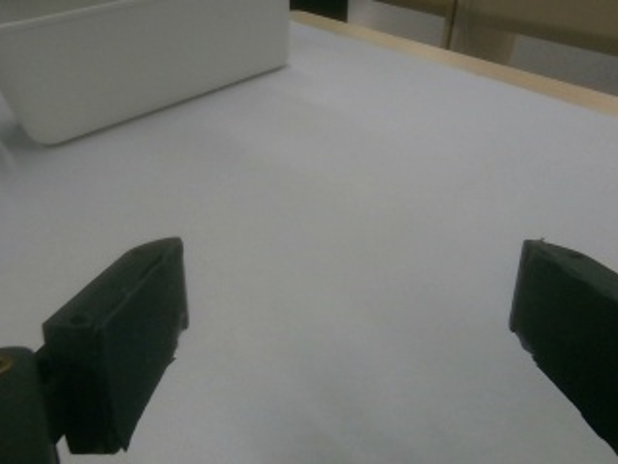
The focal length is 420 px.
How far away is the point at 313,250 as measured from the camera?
246 millimetres

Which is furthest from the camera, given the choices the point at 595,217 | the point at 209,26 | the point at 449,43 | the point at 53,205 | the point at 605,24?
the point at 449,43

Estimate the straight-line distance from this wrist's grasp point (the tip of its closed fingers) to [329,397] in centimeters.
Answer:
9.3

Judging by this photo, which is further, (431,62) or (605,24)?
(605,24)

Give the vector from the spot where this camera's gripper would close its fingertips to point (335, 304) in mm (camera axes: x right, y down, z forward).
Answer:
(4, 29, 105)

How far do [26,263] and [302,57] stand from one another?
337mm

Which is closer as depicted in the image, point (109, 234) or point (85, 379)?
point (85, 379)

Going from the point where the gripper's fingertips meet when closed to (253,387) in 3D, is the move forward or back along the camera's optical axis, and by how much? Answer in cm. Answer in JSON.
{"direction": "forward", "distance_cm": 7.3}

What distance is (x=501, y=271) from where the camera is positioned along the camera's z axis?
0.227 meters

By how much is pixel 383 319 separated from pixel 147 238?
5.92 inches

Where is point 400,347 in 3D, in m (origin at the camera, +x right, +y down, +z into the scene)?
(0.043, 0.054, 0.197)

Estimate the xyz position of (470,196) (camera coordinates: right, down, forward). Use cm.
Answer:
(10.6, -2.3, 27.4)

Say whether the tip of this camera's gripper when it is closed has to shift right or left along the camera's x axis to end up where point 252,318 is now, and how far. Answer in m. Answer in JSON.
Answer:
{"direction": "left", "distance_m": 0.038}

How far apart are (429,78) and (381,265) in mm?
253

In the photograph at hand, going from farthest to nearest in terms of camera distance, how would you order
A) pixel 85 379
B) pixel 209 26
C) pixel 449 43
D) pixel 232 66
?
pixel 449 43 → pixel 232 66 → pixel 209 26 → pixel 85 379

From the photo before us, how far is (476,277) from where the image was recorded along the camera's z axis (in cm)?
22.5

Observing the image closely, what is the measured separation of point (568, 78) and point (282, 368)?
2141 mm

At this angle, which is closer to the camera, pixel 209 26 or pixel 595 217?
pixel 595 217

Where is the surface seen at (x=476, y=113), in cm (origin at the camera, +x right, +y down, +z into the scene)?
(14.1, -10.0, 35.2)

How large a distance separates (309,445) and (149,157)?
24.7 centimetres

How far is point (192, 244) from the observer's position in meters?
0.254

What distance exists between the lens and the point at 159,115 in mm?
375

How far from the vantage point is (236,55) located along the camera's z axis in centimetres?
39.8

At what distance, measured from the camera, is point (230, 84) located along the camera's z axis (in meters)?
0.408

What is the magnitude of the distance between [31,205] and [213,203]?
0.417 feet

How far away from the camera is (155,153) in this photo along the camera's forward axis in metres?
0.328

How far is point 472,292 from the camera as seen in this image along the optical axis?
0.218 meters
